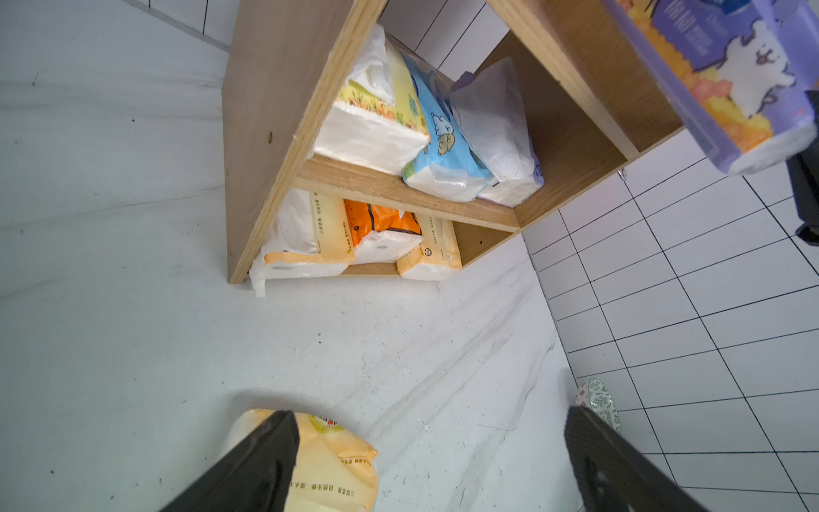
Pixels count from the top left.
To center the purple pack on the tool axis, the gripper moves 14.6 cm to the right and 11.0 cm up.
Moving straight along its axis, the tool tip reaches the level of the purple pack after 10.8 cm.
